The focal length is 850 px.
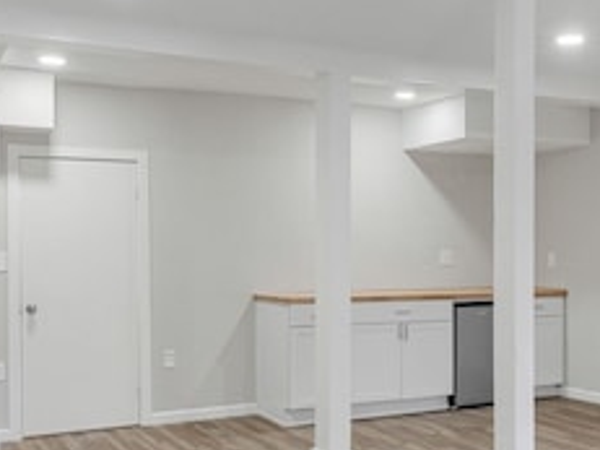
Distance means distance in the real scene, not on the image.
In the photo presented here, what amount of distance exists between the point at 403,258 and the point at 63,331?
8.96ft

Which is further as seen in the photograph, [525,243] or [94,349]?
[94,349]

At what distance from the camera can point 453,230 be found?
24.3 feet

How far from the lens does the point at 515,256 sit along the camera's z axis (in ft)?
11.0

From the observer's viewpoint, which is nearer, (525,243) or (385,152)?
(525,243)

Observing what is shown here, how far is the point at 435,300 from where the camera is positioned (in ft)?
21.6

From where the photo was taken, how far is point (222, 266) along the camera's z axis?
260 inches

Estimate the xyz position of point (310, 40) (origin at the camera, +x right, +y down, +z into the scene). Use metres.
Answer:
(0.08, -1.03, 4.89)

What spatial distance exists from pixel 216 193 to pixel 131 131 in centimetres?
75

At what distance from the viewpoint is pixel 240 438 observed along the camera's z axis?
19.2 ft

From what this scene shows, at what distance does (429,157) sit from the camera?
288 inches

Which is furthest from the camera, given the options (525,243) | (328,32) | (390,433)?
(390,433)

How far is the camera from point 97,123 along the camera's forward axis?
248 inches

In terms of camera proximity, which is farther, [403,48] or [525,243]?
[403,48]

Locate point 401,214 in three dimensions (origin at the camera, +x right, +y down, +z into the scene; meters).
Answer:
(0.88, -0.09, 7.21)

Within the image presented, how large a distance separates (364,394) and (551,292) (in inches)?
75.9

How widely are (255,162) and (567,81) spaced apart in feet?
8.01

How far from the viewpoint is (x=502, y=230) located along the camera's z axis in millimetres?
3430

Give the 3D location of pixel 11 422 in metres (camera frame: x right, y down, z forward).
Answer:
(-1.86, 1.32, 6.00)

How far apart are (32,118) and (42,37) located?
1.46m

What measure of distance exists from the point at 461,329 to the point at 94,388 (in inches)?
108

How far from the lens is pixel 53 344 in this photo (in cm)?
614

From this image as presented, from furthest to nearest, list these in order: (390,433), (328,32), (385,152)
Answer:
(385,152) → (390,433) → (328,32)
